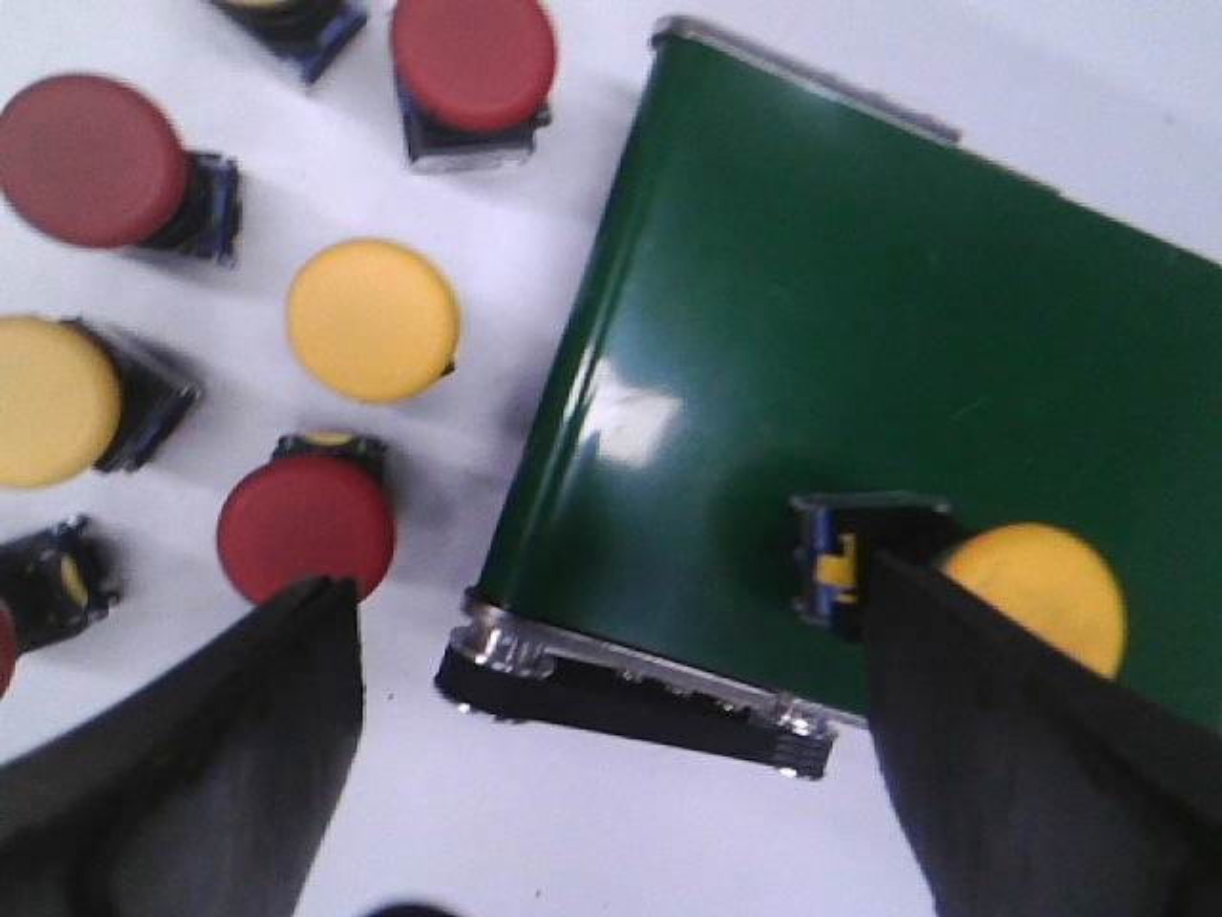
The real-world distance between the dark red button at pixel (x=96, y=167) and the yellow button at pixel (x=371, y=304) is approximately 2.5in.
The real-world width of the yellow button at pixel (x=371, y=304) is close to 1.5in.
The image puts the dark red button at pixel (x=96, y=167) at a depth of 7.9in.
